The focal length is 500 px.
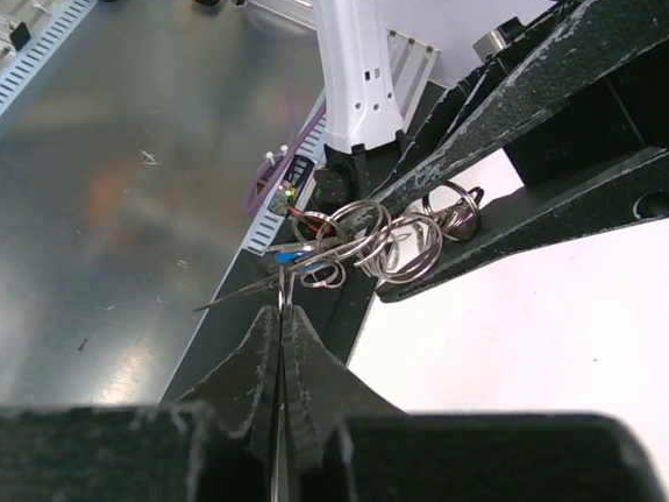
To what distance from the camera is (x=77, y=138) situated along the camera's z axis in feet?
1.914

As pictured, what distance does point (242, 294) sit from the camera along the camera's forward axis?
55.1 centimetres

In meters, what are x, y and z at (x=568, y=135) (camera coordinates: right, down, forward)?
(0.075, -0.037, 0.170)

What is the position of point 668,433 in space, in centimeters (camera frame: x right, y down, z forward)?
(37.9, 20.9, 60.6)

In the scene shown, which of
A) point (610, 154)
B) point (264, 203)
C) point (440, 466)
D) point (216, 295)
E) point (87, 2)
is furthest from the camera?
point (87, 2)

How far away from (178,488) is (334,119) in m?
0.486

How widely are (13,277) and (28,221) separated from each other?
0.067 meters

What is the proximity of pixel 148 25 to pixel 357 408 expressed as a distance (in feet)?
2.389

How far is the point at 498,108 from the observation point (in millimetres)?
144

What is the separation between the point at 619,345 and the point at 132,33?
74.2cm

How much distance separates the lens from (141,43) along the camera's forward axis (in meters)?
0.657

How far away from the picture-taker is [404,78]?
0.730 meters

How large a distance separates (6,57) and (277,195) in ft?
1.289

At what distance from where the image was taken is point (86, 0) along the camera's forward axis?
664 millimetres

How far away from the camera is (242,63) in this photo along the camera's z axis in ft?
2.226

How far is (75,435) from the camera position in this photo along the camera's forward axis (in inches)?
1.21

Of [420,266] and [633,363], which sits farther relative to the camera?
[633,363]

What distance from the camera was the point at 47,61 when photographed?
0.615 m

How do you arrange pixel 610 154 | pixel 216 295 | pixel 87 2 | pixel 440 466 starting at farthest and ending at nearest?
pixel 87 2 → pixel 216 295 → pixel 610 154 → pixel 440 466

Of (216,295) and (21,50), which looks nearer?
(216,295)

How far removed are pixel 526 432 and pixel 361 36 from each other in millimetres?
455

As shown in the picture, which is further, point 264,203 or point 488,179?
point 488,179

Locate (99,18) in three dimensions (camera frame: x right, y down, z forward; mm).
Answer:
(-322, -319, 658)
